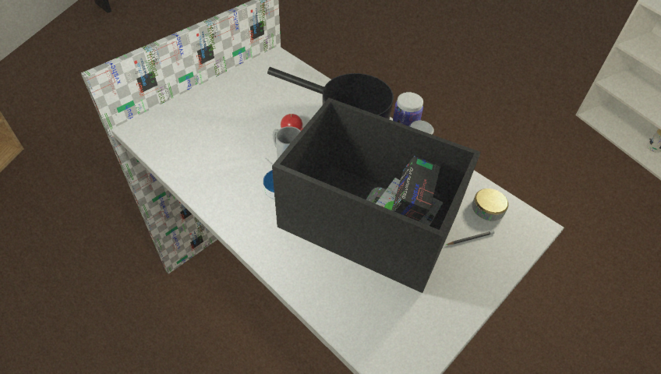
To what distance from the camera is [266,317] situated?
1877 millimetres

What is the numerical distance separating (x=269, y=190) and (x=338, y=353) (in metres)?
0.440

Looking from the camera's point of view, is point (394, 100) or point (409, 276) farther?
point (394, 100)

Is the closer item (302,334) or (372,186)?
(372,186)

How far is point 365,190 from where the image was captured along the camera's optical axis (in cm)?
126.9

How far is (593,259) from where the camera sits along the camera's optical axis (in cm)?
210.4

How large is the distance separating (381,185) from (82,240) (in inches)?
57.69

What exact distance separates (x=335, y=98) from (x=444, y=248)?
1.870 feet

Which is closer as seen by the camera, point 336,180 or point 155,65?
point 336,180

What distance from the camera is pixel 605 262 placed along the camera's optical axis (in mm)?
2095

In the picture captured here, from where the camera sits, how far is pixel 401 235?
973mm

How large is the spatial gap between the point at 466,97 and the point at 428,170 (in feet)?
6.226

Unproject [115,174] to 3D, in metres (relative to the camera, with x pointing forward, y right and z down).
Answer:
(2.334, -1.039, -0.062)

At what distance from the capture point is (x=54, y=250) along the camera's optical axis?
2.042 m

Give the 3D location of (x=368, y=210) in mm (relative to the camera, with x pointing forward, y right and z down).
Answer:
(968, 76, 48)

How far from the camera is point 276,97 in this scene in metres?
1.512

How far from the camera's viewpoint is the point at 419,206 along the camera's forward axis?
3.381 ft
